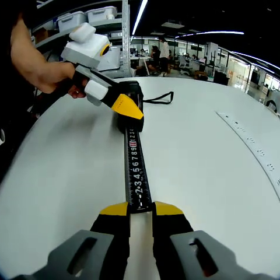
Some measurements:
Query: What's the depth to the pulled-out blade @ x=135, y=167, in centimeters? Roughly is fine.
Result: 15 cm
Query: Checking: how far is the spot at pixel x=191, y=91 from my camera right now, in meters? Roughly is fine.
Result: 0.44 m
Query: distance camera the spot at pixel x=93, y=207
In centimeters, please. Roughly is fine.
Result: 12 cm
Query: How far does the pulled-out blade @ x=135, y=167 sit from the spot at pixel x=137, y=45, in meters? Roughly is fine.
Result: 6.03 m
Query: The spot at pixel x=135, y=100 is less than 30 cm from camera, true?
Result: yes
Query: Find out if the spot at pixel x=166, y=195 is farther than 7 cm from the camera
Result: yes
